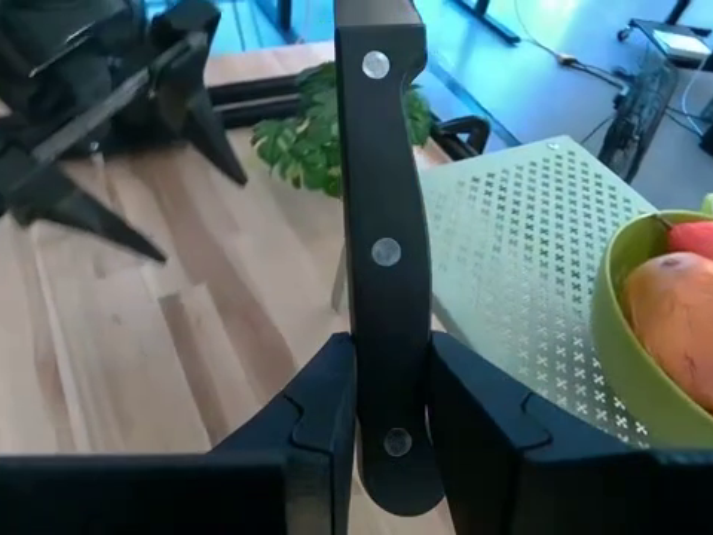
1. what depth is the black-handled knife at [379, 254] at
10 centimeters
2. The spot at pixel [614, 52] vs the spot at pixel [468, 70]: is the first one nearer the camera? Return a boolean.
False
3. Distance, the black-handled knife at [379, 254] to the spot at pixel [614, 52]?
371 centimeters
